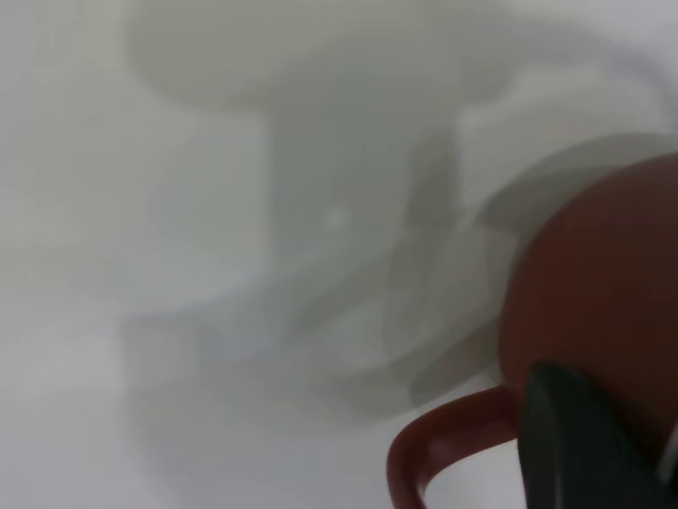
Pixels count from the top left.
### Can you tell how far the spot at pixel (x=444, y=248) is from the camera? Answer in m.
0.188 m

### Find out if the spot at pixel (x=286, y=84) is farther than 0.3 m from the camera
no

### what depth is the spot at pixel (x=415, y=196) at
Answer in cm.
18.4 cm

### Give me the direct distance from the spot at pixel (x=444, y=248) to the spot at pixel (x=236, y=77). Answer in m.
0.075 m

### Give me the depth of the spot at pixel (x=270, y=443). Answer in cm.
19.7 cm

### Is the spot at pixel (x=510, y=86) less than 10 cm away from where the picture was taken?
no

